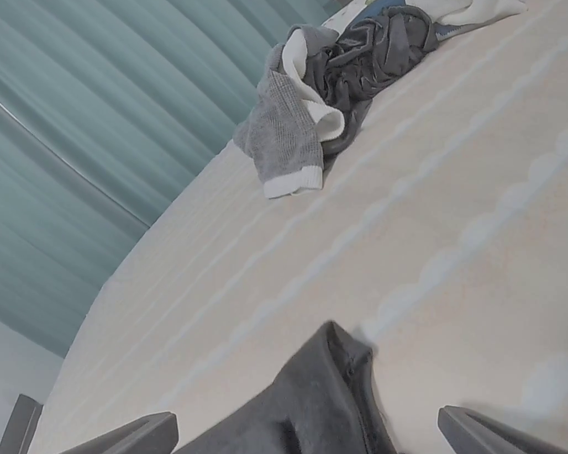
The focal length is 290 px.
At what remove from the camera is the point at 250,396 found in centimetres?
16.5

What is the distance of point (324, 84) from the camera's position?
355 millimetres

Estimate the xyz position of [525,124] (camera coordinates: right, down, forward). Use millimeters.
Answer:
(159, -75, 153)

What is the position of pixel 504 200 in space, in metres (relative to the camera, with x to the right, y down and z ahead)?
(0.118, -0.018, 0.131)

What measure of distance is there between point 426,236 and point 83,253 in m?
2.074

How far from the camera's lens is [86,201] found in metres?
1.540

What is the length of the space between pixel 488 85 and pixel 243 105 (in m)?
1.435

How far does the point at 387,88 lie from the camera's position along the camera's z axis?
0.368 metres

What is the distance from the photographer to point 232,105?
1.483 metres

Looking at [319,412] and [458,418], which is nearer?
[458,418]

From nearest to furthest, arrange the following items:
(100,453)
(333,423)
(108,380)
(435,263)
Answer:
(100,453) < (333,423) < (435,263) < (108,380)

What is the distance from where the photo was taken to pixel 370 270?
6.64 inches

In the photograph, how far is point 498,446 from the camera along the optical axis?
0.162ft

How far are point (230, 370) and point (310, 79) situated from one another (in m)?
0.329

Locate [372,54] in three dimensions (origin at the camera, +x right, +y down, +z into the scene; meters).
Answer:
(0.112, -0.230, 0.345)

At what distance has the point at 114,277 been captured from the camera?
1260 millimetres

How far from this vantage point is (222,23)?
1295 millimetres

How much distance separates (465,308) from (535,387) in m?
0.046

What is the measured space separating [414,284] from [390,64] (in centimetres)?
33.2

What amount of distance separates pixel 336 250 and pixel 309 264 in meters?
0.025

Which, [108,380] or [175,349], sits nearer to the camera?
[175,349]

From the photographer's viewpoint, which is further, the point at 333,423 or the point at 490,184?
the point at 490,184

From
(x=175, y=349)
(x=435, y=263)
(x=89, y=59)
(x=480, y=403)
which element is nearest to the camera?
(x=480, y=403)
